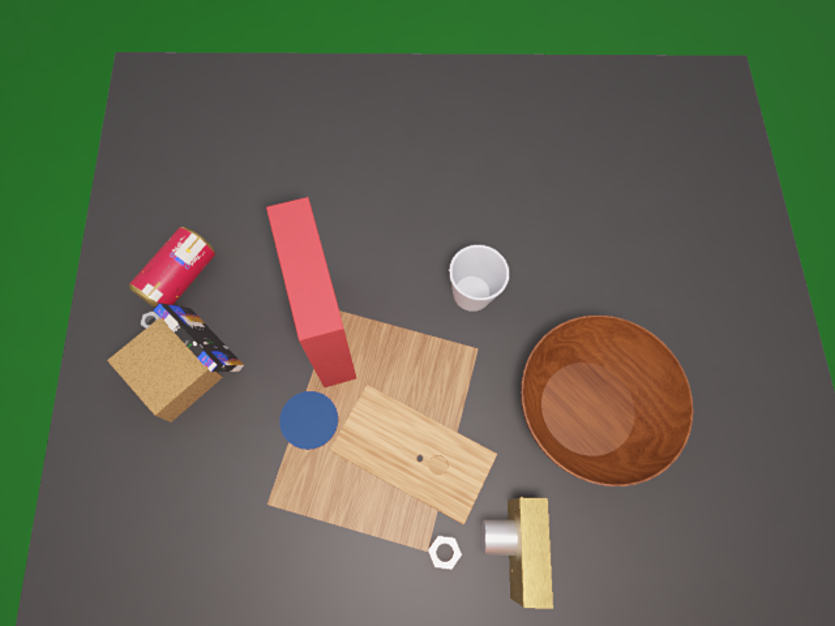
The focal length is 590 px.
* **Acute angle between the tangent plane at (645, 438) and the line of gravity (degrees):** 36 deg
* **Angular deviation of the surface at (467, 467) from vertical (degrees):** 90 deg
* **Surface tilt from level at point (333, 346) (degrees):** 90 deg
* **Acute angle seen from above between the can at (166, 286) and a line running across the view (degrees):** 57 deg
